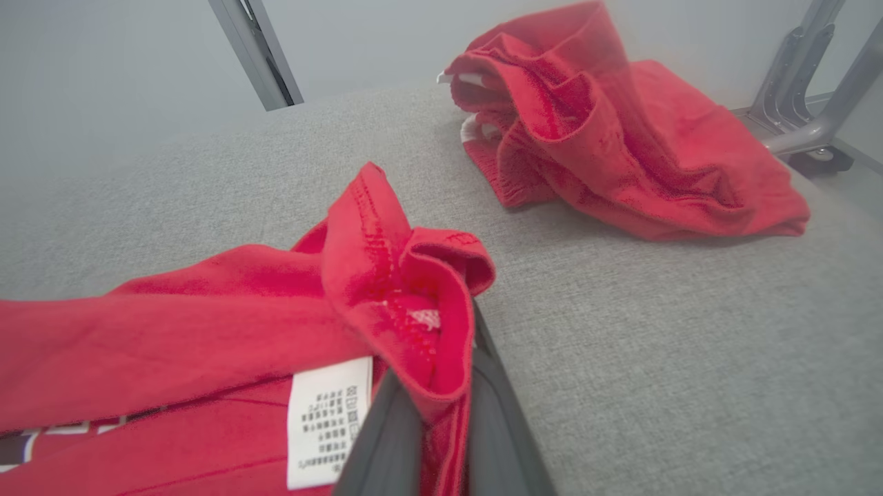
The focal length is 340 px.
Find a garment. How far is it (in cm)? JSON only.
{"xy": [593, 131], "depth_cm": 10.6}
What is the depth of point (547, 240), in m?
0.158
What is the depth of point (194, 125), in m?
0.590
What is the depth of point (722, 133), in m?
0.175
